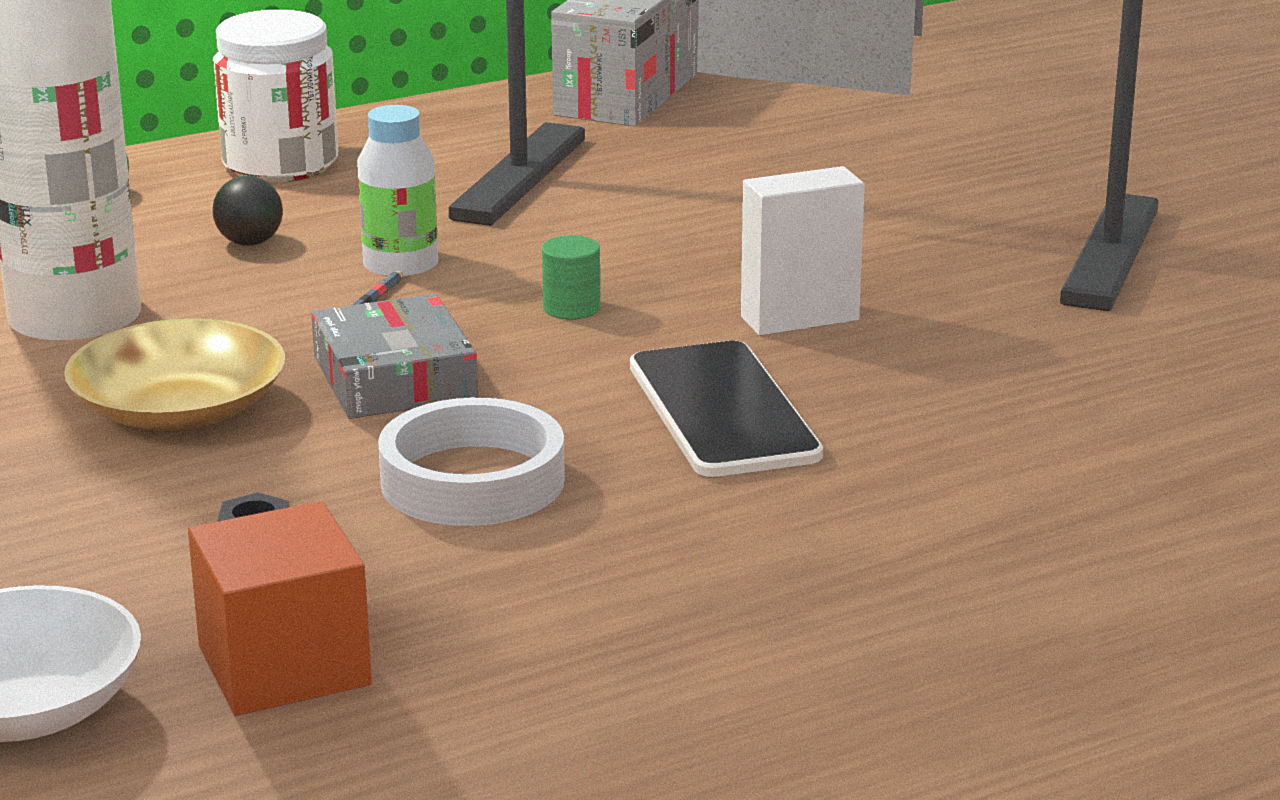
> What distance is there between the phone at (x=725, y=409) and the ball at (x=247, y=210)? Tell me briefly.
The distance is about 0.36 m.
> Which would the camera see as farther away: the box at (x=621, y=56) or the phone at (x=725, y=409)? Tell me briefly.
My answer is the box.
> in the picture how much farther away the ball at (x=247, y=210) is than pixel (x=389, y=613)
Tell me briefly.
It's 0.36 m deeper.
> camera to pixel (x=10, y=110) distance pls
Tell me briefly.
Estimated at 1.36 m.
